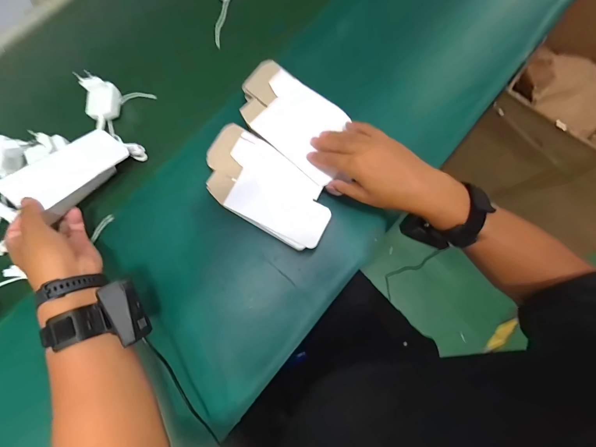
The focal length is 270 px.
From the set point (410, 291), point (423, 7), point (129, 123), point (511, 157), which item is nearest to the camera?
point (129, 123)

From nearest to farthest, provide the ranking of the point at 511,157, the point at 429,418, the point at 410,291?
the point at 429,418 < the point at 511,157 < the point at 410,291

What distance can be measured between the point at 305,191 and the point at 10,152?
1.543 feet

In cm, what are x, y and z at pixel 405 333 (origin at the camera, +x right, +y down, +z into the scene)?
(20.1, 20.6, 51.2)

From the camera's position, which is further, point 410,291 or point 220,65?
point 410,291

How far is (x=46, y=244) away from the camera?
0.998ft

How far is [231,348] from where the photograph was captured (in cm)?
39.5

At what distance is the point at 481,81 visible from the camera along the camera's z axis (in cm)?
67.8

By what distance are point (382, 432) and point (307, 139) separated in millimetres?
407

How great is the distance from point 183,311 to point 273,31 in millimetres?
592

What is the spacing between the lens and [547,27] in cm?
47.9

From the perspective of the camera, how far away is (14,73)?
1.692 feet

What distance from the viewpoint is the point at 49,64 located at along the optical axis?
1.800 ft

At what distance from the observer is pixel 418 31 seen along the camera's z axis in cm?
91.0

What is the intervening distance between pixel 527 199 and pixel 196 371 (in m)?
0.90

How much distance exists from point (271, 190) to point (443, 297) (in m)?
1.18

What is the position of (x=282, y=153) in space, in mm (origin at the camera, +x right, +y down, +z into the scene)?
(-23, -102, 403)

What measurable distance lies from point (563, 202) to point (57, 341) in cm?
99.0

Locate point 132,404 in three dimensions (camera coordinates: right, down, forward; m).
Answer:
(-0.174, 0.190, 0.288)

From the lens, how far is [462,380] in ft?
1.31

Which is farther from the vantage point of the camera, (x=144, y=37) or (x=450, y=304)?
(x=450, y=304)

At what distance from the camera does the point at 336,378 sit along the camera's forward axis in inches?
15.58

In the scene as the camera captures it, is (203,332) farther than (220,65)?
No
